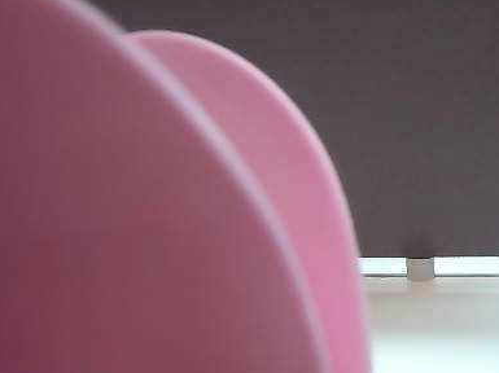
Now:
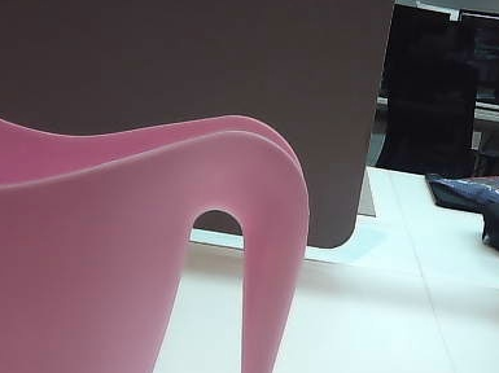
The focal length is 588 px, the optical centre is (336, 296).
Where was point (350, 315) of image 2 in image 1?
out of view
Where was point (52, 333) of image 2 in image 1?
out of view
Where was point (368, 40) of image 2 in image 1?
out of view
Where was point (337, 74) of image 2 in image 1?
out of view
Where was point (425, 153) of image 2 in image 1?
out of view
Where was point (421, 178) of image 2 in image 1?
out of view
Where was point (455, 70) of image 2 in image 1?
out of view
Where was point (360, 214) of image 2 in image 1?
out of view
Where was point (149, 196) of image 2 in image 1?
out of view
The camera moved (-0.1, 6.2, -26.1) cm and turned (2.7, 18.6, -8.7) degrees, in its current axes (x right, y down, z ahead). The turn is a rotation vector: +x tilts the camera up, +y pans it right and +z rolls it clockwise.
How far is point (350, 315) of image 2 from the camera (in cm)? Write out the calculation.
In image 1: out of view, so can't triangulate
Estimated depth ≈ 62.2 cm
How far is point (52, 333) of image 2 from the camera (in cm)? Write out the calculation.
In image 1: out of view, so can't triangulate
Estimated depth ≈ 26.3 cm
